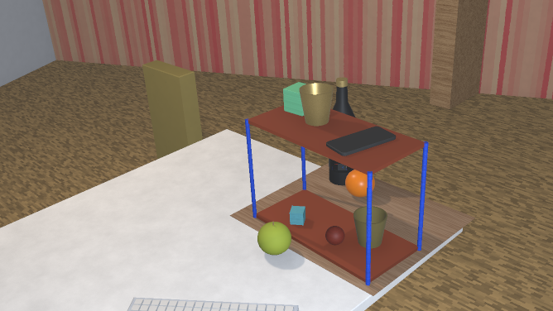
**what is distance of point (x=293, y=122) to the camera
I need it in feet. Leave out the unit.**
4.7

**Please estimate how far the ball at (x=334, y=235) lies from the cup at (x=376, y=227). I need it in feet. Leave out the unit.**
0.3

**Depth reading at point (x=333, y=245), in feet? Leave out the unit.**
4.8

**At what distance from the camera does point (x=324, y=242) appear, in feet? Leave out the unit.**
4.8

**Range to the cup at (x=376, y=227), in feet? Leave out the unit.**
4.6

